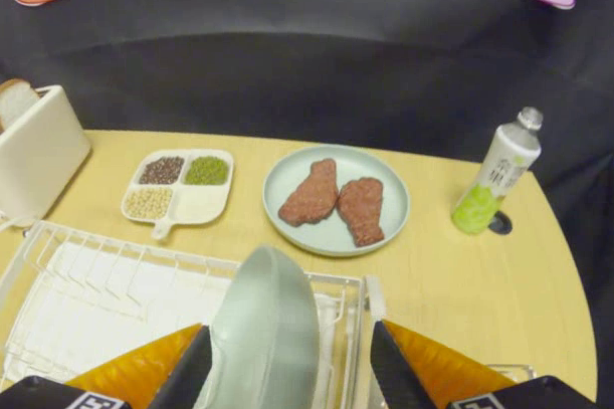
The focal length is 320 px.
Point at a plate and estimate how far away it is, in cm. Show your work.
Location: (325, 238)
Opposite edges: (263, 200), (409, 200)
Size in the image = 409 - 263 = 146 px
Actual size: about 20.8 cm
Depth = focal length * actual size / size in the image = 320 * 20.8 / 146 = 45.6 cm
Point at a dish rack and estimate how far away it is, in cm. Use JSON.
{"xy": [92, 293], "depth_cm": 33.1}
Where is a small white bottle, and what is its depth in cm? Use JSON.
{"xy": [517, 148], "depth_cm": 30.6}
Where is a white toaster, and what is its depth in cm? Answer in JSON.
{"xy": [30, 151], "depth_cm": 35.1}
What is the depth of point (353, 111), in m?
0.612
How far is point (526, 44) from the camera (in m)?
0.428
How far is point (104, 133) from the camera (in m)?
0.607
